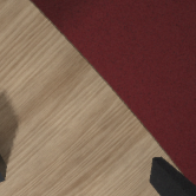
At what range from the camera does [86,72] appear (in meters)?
0.355

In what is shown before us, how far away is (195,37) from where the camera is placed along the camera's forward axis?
1.338 m

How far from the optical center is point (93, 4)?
117.0 cm

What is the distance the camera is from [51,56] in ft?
1.110

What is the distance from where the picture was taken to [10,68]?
32.7 cm

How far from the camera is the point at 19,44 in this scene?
1.065 feet

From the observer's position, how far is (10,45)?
32.2 cm
